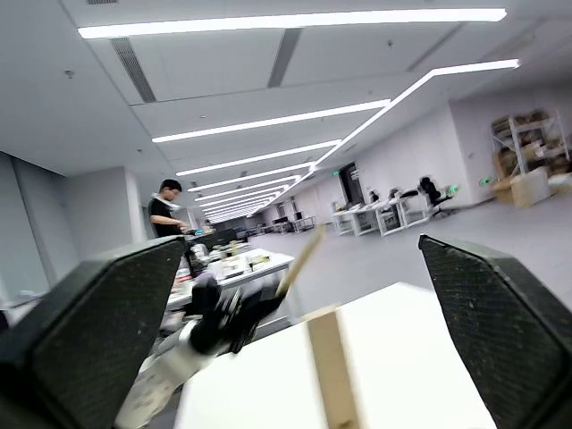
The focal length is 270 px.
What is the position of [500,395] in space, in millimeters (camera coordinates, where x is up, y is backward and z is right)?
(-39, -62, 47)

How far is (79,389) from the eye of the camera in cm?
5.4

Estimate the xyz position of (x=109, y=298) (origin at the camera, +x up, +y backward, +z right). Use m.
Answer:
(-0.016, -0.062, -0.042)

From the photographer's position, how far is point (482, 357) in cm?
6.8

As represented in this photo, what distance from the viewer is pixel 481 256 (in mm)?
67

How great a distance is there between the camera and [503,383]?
6.1cm

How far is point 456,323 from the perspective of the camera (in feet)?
0.255

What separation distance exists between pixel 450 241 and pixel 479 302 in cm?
2.0

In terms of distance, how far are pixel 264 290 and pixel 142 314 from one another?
0.318 metres

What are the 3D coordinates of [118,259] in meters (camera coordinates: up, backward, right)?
(-0.008, -0.065, -0.043)

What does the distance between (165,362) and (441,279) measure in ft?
1.267

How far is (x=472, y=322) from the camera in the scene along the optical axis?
71mm

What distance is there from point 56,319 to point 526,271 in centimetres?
9.9

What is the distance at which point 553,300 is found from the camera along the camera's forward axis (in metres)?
0.055

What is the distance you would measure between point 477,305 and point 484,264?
0.036 ft

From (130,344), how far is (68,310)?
0.83 inches

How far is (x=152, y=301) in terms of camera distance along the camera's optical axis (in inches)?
3.04

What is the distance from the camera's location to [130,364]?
0.225 ft
